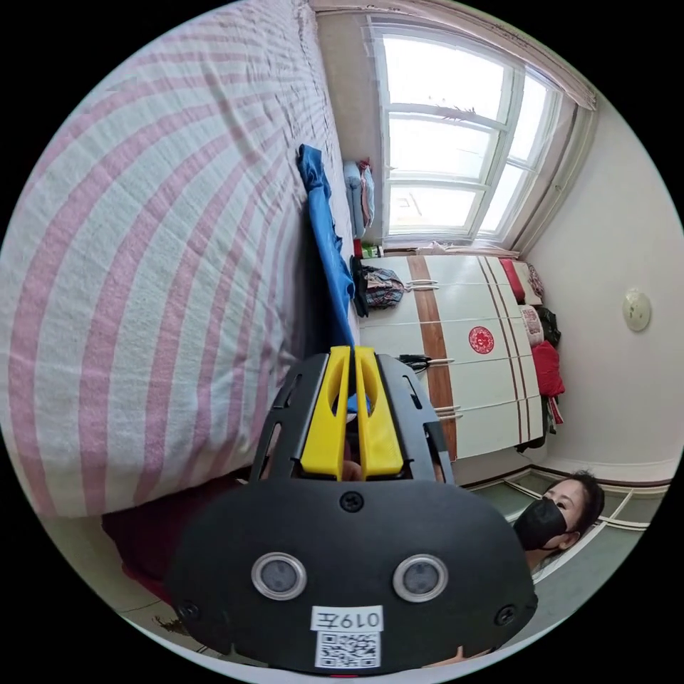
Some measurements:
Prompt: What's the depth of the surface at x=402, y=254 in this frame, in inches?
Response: Maybe 136.3 in.

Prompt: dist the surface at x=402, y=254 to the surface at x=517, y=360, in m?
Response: About 2.719 m.

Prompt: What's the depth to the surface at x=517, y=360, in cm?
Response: 237.0 cm.

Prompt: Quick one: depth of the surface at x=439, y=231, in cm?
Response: 329.6 cm or so.

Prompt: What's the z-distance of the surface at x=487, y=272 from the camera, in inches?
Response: 114.1 in or so.

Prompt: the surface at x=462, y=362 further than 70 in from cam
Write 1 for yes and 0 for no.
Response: 1

